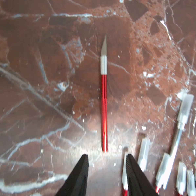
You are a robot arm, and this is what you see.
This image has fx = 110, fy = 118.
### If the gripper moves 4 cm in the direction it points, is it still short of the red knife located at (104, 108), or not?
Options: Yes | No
Yes

